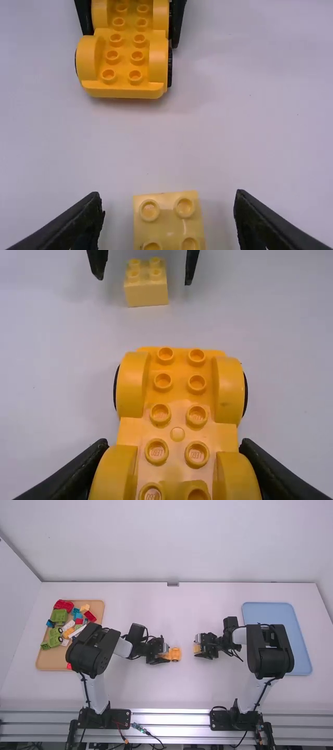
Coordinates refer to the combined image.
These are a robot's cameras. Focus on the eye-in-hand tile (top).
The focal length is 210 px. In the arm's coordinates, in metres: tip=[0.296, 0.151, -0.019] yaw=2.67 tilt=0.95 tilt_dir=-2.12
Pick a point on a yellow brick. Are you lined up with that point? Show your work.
Yellow brick: pixel (169, 221)
Going straight down, the gripper lands at: (167, 203)
Gap right in the picture: about 0.001 m
Gap up in the picture: about -0.008 m
Picture right, in the arm's axes = (cos(yaw), sin(yaw)) = (cos(2.67), sin(2.67)) = (-0.891, 0.454)
Picture up, in the arm's axes = (-sin(yaw), cos(yaw)) = (-0.454, -0.891)
Move = gap right * picture right + gap up * picture up = 0.001 * (-0.891, 0.454) + (-0.008) * (-0.454, -0.891) = (0.003, 0.008) m
Goal = tip + move = (0.296, 0.151) + (0.003, 0.008) = (0.299, 0.159) m
Length of the move = sqrt(0.003^2 + 0.008^2) = 0.009 m
Lined up (within 0.02 m)? 0.009 < 0.02, so yes
